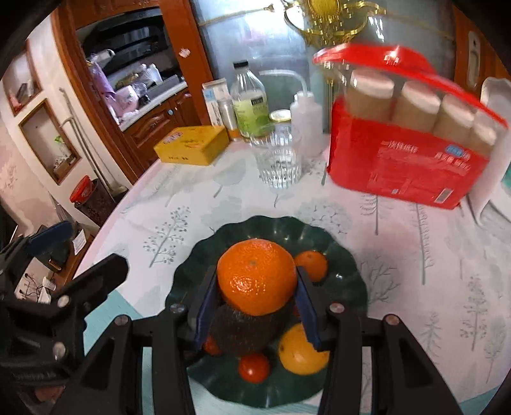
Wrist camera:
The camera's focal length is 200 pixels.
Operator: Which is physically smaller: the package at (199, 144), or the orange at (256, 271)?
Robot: the orange
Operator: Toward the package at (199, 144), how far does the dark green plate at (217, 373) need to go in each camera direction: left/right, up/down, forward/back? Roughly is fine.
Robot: left: 8 cm, then up: 34 cm, then forward: 22 cm
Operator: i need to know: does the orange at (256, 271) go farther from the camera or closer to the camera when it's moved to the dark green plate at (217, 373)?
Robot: farther
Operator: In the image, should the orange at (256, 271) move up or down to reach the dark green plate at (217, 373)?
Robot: down
